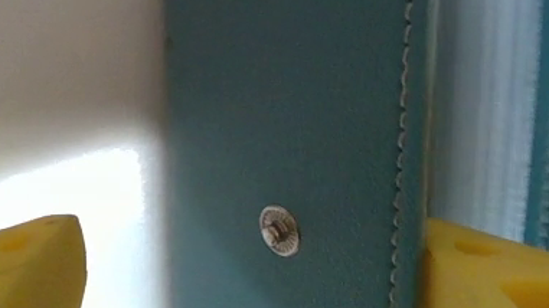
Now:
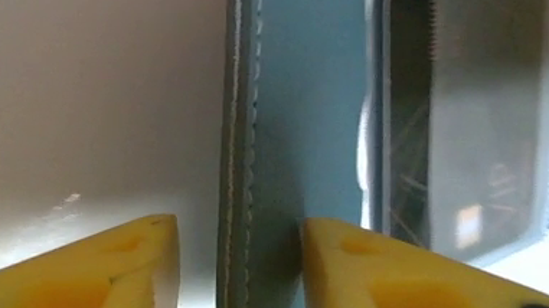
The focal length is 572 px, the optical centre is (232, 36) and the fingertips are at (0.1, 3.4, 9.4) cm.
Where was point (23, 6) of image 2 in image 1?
[19, 6]
